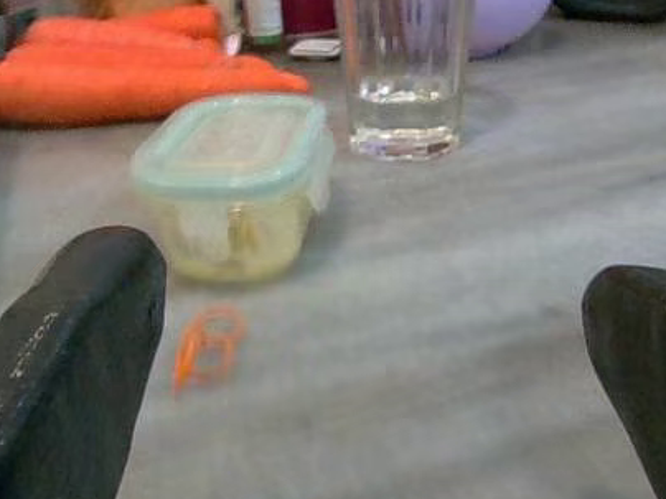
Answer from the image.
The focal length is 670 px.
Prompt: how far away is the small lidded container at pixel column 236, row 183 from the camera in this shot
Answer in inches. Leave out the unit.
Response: 8.6

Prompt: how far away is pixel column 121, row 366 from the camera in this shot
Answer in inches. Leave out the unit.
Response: 3.3

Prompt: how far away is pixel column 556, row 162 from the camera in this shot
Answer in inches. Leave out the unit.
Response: 12.6

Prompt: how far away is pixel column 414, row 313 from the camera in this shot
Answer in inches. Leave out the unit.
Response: 8.6

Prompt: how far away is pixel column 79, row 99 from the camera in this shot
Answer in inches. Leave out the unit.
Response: 15.1

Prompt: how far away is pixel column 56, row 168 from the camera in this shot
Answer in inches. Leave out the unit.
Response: 13.5

